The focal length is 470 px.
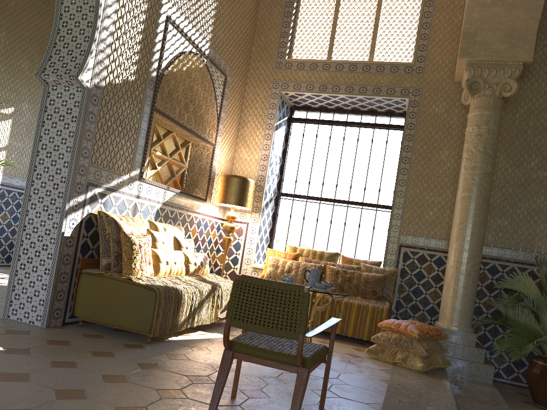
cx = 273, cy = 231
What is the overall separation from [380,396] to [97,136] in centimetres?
489

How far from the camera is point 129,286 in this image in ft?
19.9

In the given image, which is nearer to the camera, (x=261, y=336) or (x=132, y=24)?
(x=261, y=336)

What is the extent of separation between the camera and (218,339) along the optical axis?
6989 millimetres

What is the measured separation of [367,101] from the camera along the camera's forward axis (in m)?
10.4

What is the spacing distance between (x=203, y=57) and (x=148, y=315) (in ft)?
16.9

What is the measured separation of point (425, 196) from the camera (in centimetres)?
955

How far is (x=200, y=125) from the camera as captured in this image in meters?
9.06

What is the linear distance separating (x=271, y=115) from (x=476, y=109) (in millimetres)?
4289

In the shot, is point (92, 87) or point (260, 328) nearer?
point (260, 328)

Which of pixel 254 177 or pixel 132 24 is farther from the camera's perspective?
pixel 254 177

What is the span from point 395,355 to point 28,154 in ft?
32.1

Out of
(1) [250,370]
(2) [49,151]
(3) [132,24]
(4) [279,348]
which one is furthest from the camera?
(3) [132,24]

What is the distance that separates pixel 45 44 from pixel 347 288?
9.40 m

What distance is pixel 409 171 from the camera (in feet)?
31.7

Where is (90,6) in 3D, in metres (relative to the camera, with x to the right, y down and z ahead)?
(-2.36, -2.91, 6.10)

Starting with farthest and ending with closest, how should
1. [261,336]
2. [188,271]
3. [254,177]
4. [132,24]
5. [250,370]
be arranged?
[254,177] → [188,271] → [132,24] → [250,370] → [261,336]

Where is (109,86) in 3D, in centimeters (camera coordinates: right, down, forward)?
(-225, -199, 649)

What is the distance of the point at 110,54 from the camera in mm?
6415

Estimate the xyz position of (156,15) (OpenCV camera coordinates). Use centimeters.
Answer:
(-180, -333, 727)

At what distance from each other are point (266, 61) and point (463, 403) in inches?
319

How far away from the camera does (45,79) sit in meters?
6.11

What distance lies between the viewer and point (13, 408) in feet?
11.3
